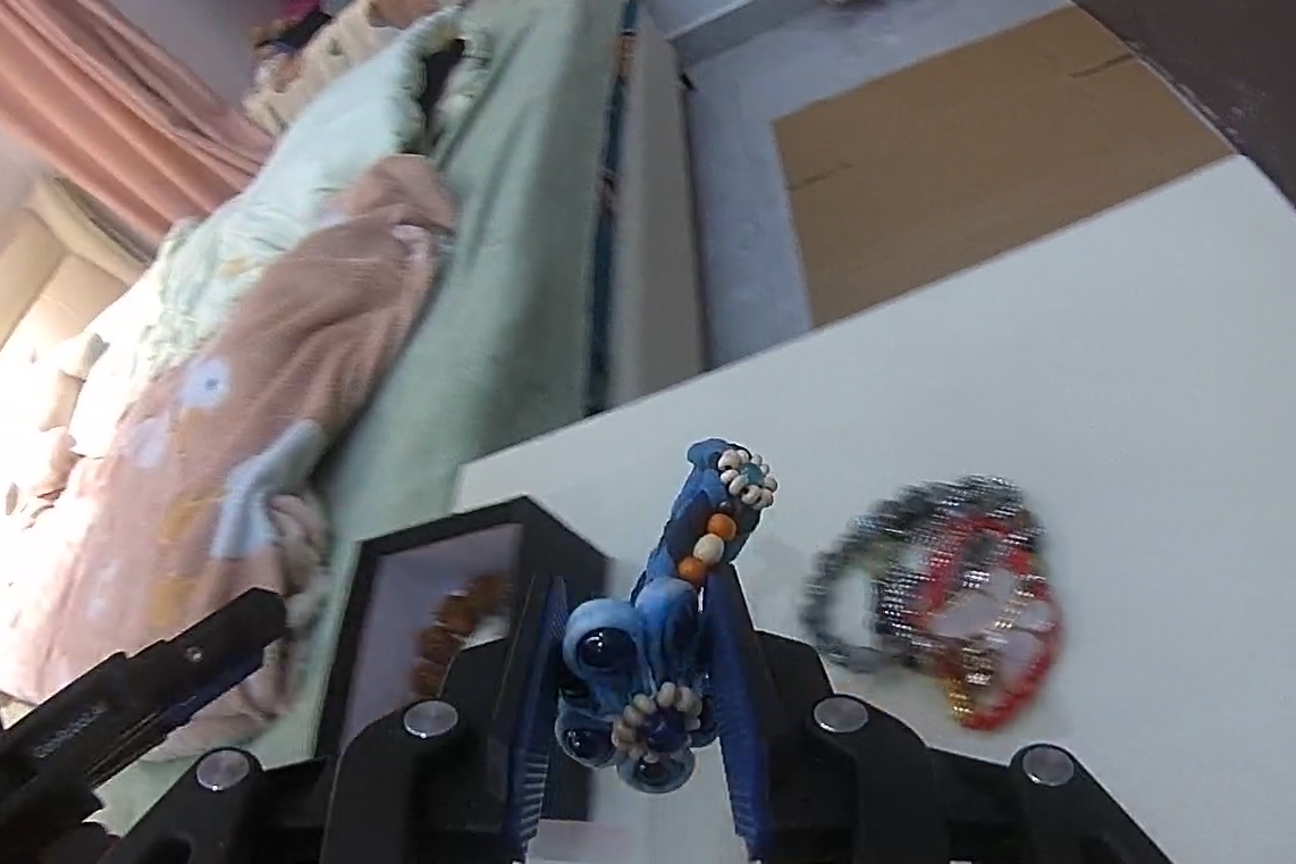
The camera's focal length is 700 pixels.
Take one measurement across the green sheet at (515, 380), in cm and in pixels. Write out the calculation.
True size ≈ 15.6 cm
Edges: (406, 345), (583, 402)
Size in the image = √((583 - 406)² + (402 - 345)²) = 186 px
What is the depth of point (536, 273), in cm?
57.7
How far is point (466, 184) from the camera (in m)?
0.702
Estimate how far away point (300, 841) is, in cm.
6.2
